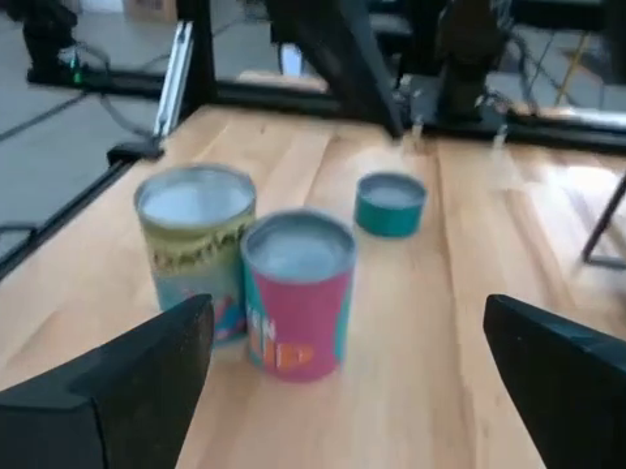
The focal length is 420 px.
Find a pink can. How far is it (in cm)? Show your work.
Position in the image: (298, 242)
Edge pixels: (298, 210), (298, 381)
Apparent span = 381 - 210 = 171 px
True span ~ 10.1 cm
Depth = focal length * true span / apparent span = 420 * 10.1 / 171 = 24.8 cm
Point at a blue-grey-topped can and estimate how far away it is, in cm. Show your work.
Position in the image: (390, 202)
Edge pixels: (356, 201), (422, 208)
Apparent span = sqrt((422 - 356)**2 + (208 - 201)**2) = 66 px
True span ~ 5.8 cm
Depth = focal length * true span / apparent span = 420 * 5.8 / 66 = 36.9 cm
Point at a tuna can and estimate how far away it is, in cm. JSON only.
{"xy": [196, 199], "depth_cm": 23.7}
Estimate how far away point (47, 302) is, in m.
0.294
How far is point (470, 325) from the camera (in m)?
0.300
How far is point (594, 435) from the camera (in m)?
0.071
